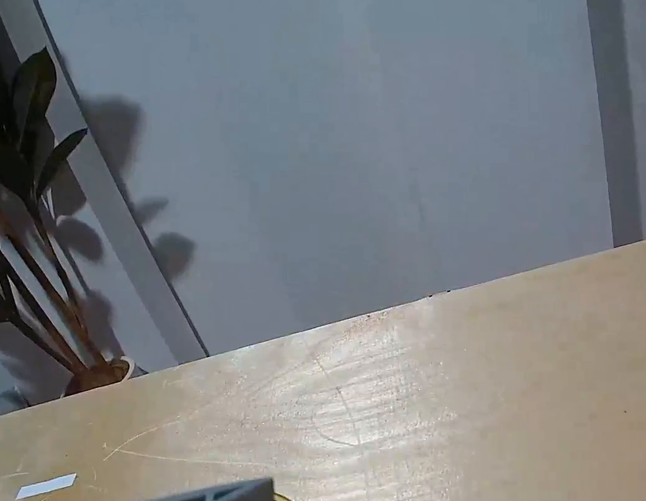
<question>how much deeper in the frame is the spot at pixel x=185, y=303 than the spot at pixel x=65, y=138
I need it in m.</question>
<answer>Roughly 0.49 meters farther from the camera.</answer>
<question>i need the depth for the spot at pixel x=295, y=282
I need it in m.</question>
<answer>Depth: 1.92 meters.</answer>
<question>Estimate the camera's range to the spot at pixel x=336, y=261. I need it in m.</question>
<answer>It's about 1.88 meters away.</answer>
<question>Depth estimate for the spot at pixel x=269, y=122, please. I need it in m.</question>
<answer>Approximately 1.72 meters.</answer>
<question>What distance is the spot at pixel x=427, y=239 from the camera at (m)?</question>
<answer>The depth is 1.67 meters.</answer>
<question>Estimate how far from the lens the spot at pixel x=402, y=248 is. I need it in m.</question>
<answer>The depth is 1.84 meters.</answer>
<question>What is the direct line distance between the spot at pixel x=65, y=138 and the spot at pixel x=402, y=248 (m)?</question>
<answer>It's about 0.92 meters.</answer>
